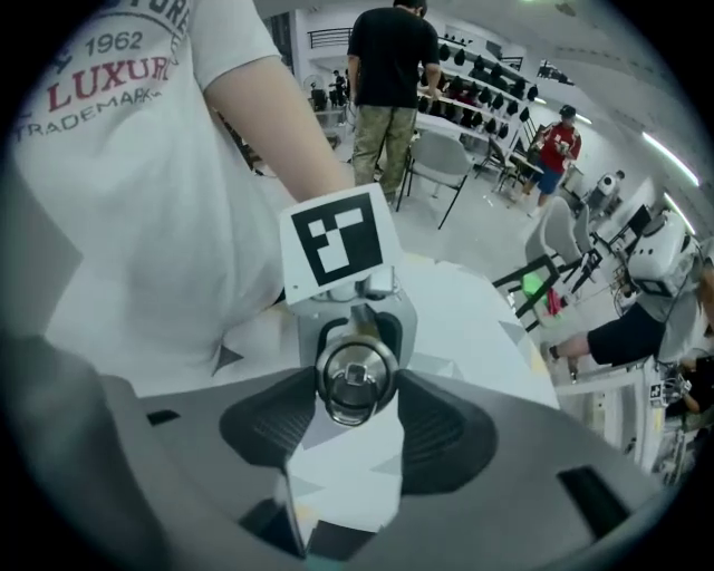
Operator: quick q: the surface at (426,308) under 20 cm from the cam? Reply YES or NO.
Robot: NO
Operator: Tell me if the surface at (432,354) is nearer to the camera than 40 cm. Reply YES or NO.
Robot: YES
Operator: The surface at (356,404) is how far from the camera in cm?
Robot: 9
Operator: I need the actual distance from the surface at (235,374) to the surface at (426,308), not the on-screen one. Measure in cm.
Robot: 32
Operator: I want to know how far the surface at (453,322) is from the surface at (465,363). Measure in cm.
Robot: 7
